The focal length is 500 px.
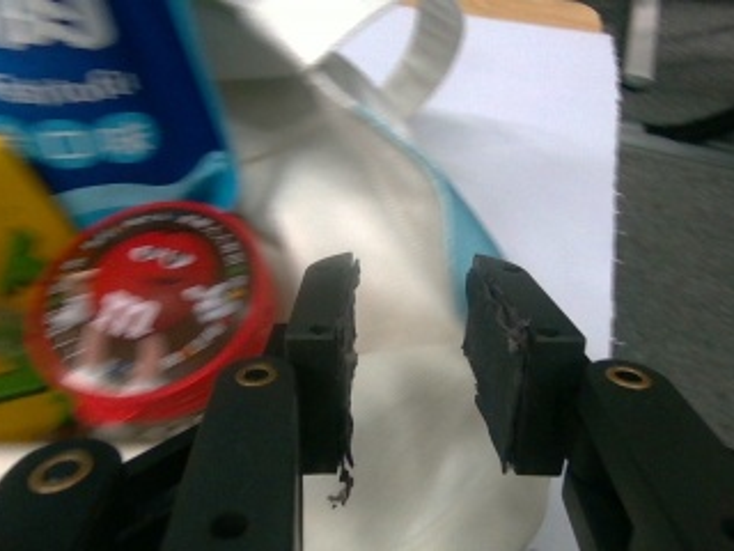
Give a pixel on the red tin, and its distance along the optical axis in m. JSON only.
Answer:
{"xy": [152, 311], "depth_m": 0.132}

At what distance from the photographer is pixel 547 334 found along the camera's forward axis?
7.7 cm

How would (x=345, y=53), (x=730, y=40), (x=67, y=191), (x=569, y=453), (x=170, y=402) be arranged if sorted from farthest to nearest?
(x=730, y=40), (x=345, y=53), (x=67, y=191), (x=170, y=402), (x=569, y=453)

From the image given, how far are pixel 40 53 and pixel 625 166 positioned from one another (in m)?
1.224

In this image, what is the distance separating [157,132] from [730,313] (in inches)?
42.93

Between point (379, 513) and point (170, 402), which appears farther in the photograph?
point (379, 513)

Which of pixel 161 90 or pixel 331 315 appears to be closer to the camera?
pixel 331 315

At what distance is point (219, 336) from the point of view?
13.0 cm

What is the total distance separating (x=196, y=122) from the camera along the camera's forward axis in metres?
0.143

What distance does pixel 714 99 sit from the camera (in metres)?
1.249

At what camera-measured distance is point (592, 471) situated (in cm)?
6.9

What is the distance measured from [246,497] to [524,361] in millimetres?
45

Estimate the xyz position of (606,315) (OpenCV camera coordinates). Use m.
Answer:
(0.105, 0.018, 0.219)

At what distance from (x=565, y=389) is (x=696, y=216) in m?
1.189

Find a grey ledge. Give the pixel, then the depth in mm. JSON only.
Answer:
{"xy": [723, 265], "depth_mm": 989}

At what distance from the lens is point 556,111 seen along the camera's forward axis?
0.955ft

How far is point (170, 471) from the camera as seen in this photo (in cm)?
6.6

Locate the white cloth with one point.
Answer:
(381, 216)

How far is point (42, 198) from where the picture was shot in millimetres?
140

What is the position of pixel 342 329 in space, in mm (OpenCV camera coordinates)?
(-4, 9, 80)
